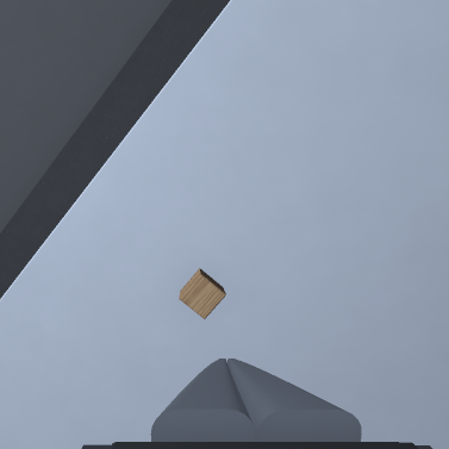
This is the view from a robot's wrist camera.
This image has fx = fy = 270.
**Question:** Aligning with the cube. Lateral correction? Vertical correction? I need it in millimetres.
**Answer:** 6 millimeters left and 5 millimeters up.

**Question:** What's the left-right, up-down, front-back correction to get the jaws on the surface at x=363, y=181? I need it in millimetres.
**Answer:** 149 millimeters right, 107 millimeters up and 147 millimeters forward.

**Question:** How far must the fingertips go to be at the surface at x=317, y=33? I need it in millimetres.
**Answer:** 291 millimeters.

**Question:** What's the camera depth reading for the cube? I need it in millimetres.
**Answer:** 247 millimeters.

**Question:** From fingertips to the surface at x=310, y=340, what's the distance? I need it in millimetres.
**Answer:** 193 millimeters.

